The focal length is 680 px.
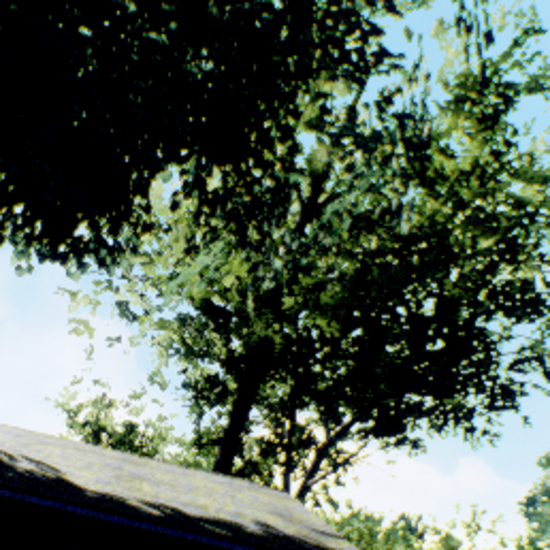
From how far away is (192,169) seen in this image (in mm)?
16796

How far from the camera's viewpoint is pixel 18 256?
12.9m

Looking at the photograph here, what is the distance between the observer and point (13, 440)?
38.4ft

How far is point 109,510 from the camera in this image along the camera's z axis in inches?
299

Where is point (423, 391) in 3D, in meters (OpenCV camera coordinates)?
(6.33, 5.40, 31.72)

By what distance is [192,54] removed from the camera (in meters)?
11.9

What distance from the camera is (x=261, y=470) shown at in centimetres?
2443

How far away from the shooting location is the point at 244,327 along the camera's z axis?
789 inches

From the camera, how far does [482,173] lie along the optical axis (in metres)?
22.6

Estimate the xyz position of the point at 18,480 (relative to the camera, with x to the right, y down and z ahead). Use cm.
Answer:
(-319, 257, 783)

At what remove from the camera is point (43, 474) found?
28.8 feet
